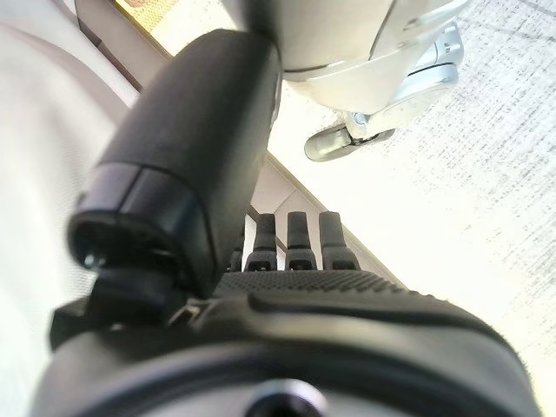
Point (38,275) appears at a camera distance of 298 millimetres.
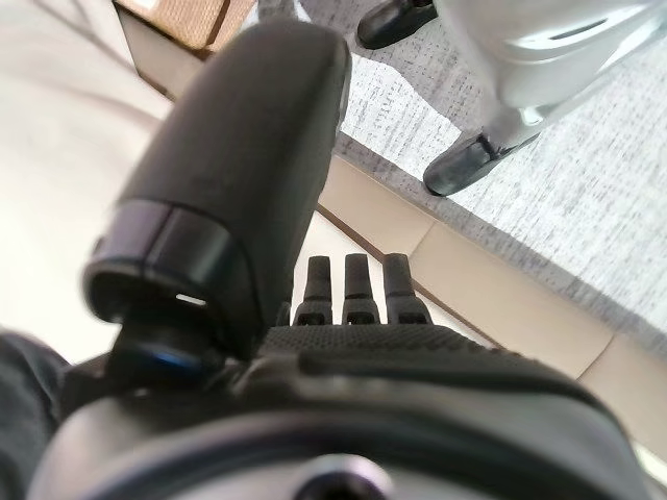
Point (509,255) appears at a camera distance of 597 millimetres.
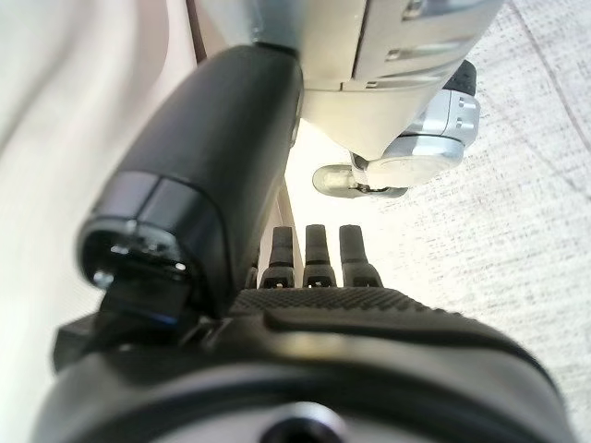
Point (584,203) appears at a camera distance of 505 millimetres.
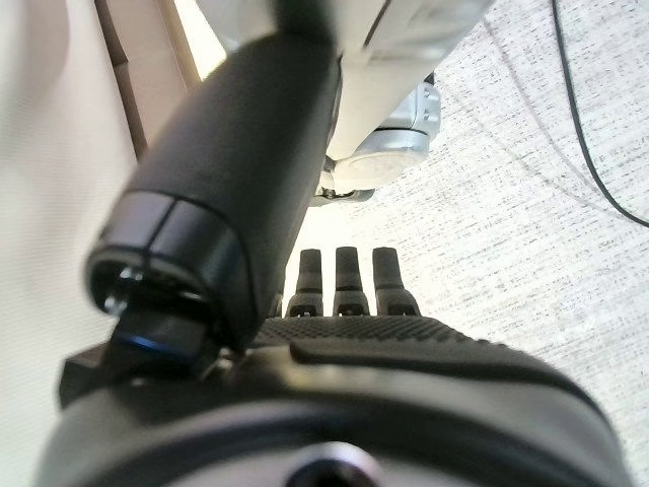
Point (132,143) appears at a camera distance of 403 millimetres.
